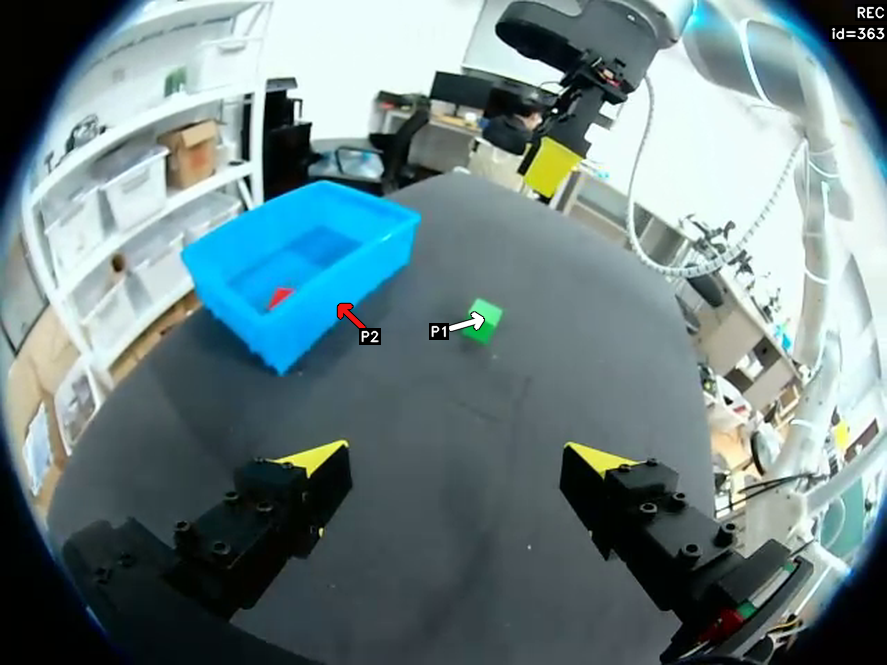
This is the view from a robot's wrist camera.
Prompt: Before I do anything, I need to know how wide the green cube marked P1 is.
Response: I'd say 33mm.

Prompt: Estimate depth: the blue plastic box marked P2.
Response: 265mm from the camera.

